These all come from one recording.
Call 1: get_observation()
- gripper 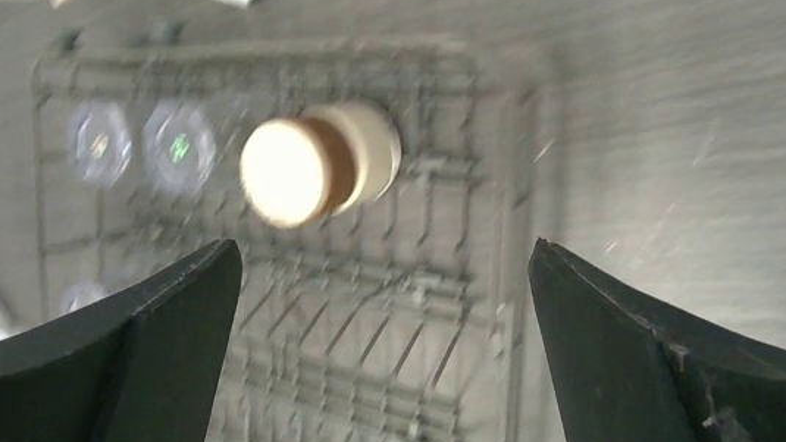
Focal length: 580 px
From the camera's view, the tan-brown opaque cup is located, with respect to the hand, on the left.
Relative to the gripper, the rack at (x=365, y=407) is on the left.
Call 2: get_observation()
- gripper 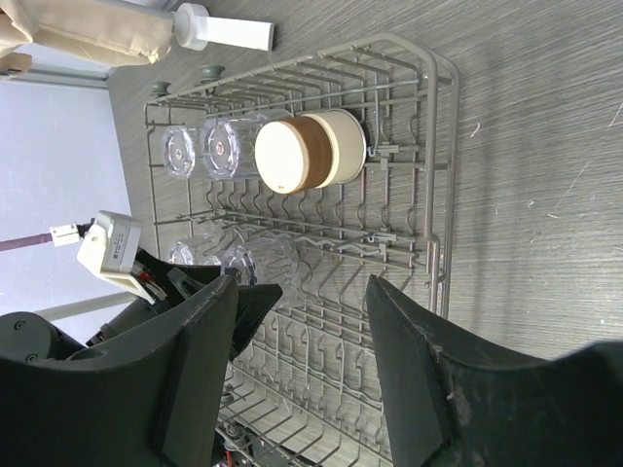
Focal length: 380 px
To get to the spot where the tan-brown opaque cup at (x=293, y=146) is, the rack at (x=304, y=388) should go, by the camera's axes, 1cm left, 28cm up and 19cm back.
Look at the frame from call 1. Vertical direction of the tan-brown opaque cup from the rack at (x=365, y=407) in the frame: up
